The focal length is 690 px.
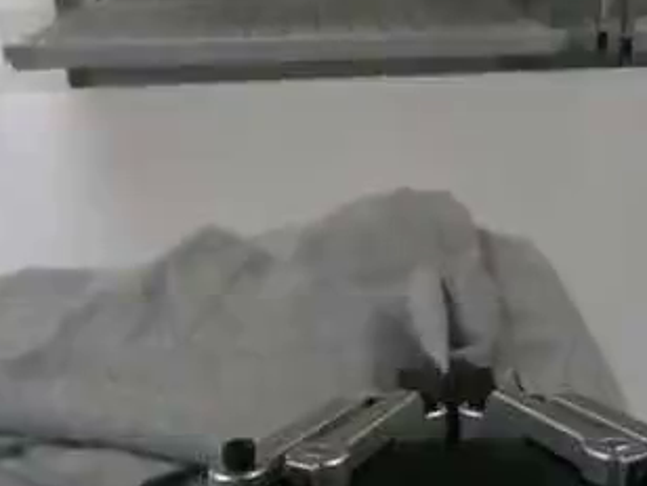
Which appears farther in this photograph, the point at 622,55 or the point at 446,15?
the point at 446,15

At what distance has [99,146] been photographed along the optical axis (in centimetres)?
45.5

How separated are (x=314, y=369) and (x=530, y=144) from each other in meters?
0.264

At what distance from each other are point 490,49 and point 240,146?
2.572ft

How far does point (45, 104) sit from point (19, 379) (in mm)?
355

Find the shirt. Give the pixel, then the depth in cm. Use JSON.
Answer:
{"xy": [169, 348], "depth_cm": 25.8}

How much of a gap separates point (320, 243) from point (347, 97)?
0.270 meters

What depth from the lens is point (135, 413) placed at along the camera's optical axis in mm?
224

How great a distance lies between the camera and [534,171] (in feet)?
1.286

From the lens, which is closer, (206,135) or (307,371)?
(307,371)

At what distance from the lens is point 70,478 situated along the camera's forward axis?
8.11 inches

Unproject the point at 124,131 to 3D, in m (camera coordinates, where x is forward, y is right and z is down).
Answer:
(0.480, -0.130, -0.075)

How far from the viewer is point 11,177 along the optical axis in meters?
0.413

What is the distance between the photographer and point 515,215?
1.113 feet

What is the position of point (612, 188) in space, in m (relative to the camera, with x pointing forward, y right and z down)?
(0.365, 0.162, -0.030)

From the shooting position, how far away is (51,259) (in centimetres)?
32.2

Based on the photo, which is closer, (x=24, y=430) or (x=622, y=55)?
(x=24, y=430)

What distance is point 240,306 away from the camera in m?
0.276
